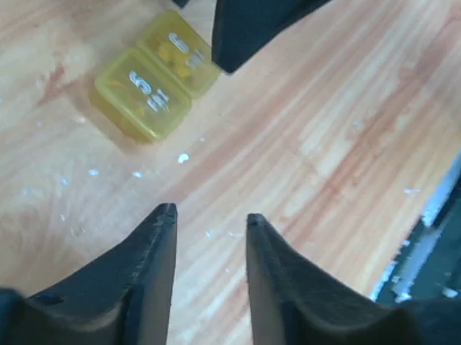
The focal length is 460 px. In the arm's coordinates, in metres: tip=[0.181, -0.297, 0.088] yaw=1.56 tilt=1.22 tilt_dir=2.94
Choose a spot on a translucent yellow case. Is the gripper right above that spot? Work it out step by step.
Translucent yellow case: at (173, 42)
Where the gripper would land: (138, 245)
Offset right in the image ≈ 0.002 m
Offset up in the image ≈ 0.093 m
Image right, in the arm's axes = (cos(yaw), sin(yaw)) = (cos(1.56), sin(1.56)) = (0.011, 1.000)
Image up, in the arm's axes = (-sin(yaw), cos(yaw)) = (-1.000, 0.011)
Move = offset right · image right + offset up · image up = 0.002 · (0.011, 1.000) + 0.093 · (-1.000, 0.011) = (-0.093, 0.003) m
Goal = tip + move = (0.181, -0.297) + (-0.093, 0.003) = (0.088, -0.294) m
Distance to move = √((-0.093)² + 0.003²) = 0.093 m
Lined up (within 0.02 m)? 0.093 ≥ 0.02, so no
